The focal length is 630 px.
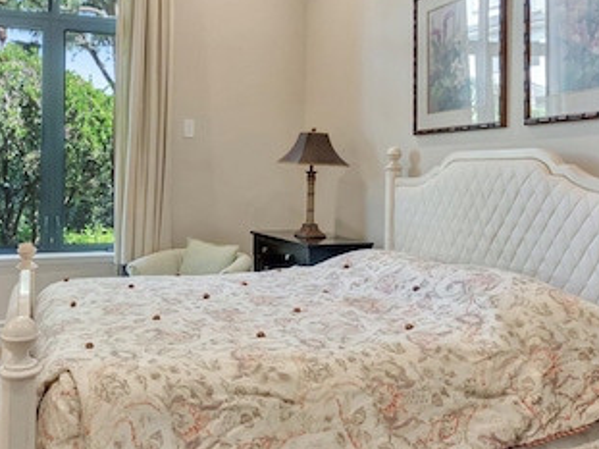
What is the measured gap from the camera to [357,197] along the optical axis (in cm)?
409

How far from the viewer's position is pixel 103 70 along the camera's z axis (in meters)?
4.27

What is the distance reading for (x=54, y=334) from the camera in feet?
6.12

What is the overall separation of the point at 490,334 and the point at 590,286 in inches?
23.0

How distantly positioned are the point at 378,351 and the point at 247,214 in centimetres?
286

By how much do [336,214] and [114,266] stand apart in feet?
5.10

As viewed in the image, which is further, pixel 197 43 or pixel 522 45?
pixel 197 43

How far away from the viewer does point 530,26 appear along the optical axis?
2.89 meters

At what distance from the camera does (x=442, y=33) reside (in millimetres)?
3377

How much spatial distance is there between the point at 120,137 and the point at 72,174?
46cm

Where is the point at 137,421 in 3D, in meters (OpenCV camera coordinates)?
(-0.38, 0.46, 1.43)

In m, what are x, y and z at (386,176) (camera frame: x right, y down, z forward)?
(0.45, -0.26, 3.61)

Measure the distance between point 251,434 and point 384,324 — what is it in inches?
27.5

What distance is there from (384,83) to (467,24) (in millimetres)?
717

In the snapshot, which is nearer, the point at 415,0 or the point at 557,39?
the point at 557,39

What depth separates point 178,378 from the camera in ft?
4.99

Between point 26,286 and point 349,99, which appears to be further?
point 349,99

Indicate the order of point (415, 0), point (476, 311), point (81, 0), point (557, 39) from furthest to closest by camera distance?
point (81, 0) → point (415, 0) → point (557, 39) → point (476, 311)

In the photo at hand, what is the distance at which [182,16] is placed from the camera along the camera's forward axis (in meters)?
4.35

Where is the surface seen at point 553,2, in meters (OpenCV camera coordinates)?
(0.98, -0.87, 2.79)

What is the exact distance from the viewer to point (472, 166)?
2.98 meters

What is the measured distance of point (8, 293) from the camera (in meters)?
3.94

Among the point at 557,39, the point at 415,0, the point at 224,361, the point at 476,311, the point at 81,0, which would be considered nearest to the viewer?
the point at 224,361
